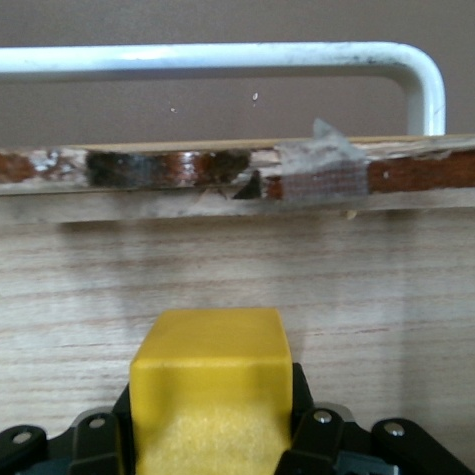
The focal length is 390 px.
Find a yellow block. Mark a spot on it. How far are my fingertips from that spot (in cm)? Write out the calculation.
Where the fingertips would meet: pixel (219, 382), depth ≈ 16.4 cm
Yellow block: pixel (212, 382), depth ≈ 11.2 cm
Ahead = object depth - fingertip depth = 11.2 - 16.4 = -5.2 cm
Right of the fingertips ≈ 0.1 cm
Down from the fingertips ≈ -1.9 cm
Straight-line distance = √(ahead² + right² + down²) = √((-5.2)² + 0.1² + (-1.9)²) = 5.5 cm
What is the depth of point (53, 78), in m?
0.12
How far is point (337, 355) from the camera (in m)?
0.17
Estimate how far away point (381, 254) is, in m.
0.16
